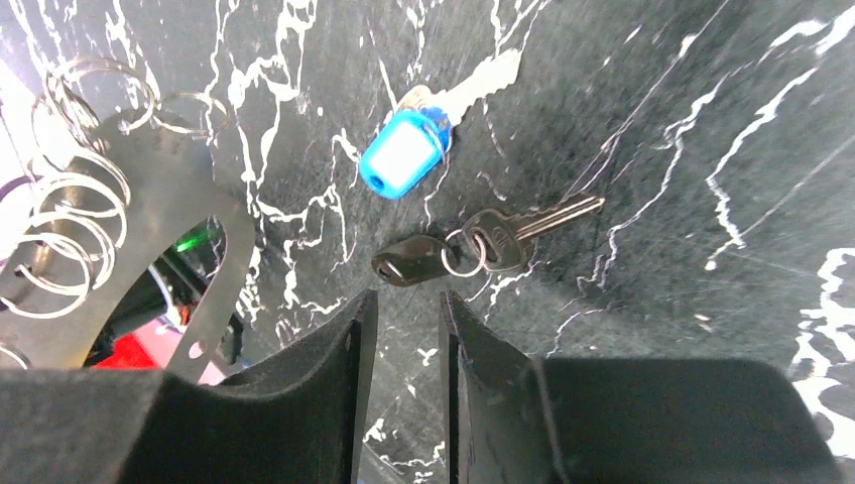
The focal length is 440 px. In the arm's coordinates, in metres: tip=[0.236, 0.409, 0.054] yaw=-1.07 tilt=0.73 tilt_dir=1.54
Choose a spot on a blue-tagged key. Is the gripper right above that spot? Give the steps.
Blue-tagged key: at (410, 145)
Where the gripper would land: (459, 256)
Error right in the image ≈ -0.017 m
Error up in the image ≈ 0.044 m
Image right, in the arm's axes = (cos(yaw), sin(yaw)) = (cos(-1.07), sin(-1.07)) = (0.480, -0.877)
Image up, in the arm's axes = (-sin(yaw), cos(yaw)) = (0.877, 0.480)
Move = error right × image right + error up × image up = -0.017 × (0.480, -0.877) + 0.044 × (0.877, 0.480) = (0.030, 0.036) m
New position = tip + move = (0.236, 0.409) + (0.030, 0.036) = (0.266, 0.445) m
Distance to move = √(0.030² + 0.036²) = 0.047 m
Lined up (within 0.02 m)? 0.047 ≥ 0.02, so no
